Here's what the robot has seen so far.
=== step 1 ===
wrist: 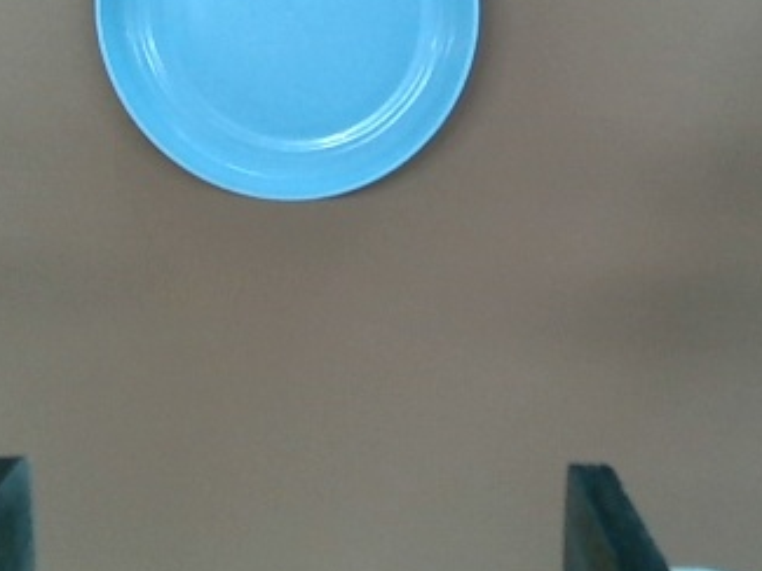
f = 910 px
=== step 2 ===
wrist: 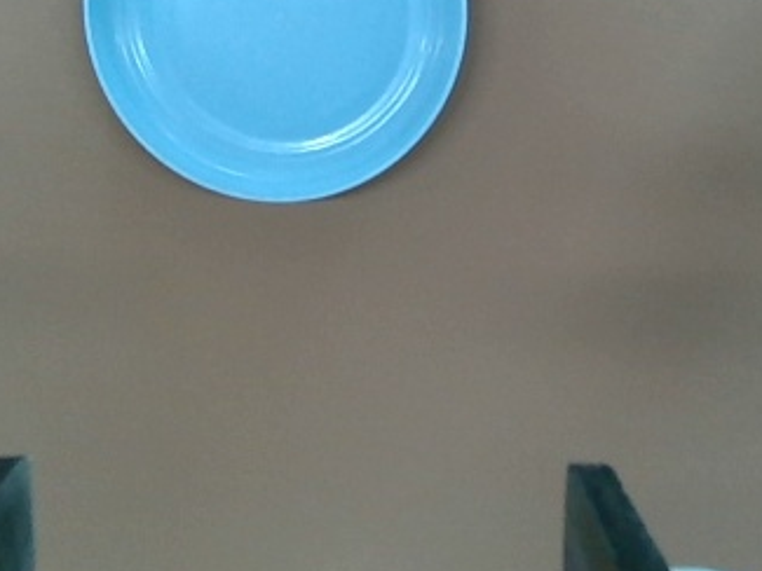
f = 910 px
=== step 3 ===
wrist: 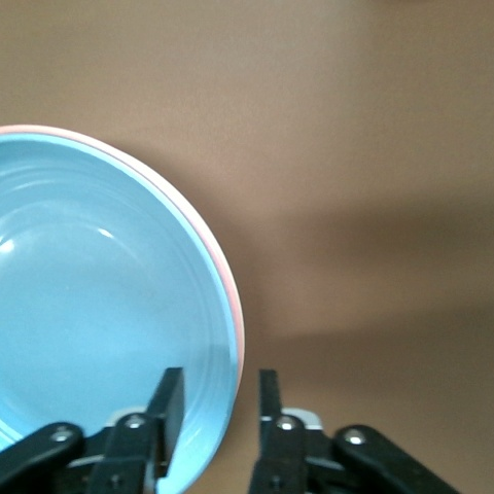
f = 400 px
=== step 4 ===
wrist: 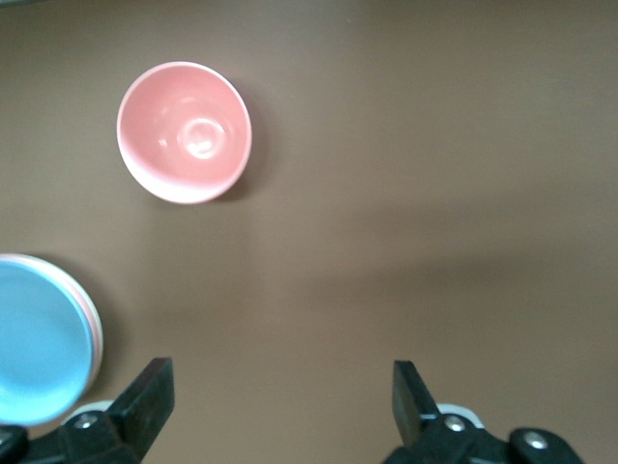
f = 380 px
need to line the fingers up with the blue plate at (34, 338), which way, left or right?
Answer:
left
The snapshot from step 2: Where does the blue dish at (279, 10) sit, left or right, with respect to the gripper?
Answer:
left
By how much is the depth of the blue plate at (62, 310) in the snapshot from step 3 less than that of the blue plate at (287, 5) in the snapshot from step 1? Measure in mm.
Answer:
263 millimeters
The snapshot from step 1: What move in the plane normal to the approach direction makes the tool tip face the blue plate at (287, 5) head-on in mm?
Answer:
left by 29 millimeters, up by 102 millimeters
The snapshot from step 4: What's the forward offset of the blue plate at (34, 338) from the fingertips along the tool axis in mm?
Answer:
284 millimeters
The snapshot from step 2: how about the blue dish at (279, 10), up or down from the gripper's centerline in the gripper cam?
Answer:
up
